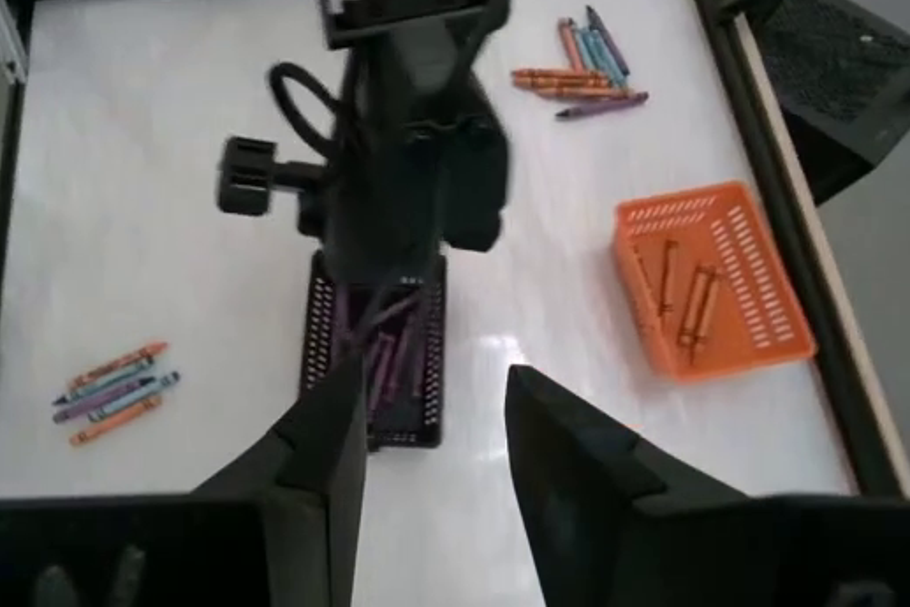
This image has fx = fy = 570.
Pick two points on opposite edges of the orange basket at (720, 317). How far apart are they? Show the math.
Real span ≈ 11.5 cm
Opposite edges: (634, 306), (778, 260)
Apparent span = √((778 − 634)² + (306 − 260)²) = 151 px
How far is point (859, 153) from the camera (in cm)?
81.0
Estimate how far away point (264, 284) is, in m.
0.527
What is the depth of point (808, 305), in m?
0.476
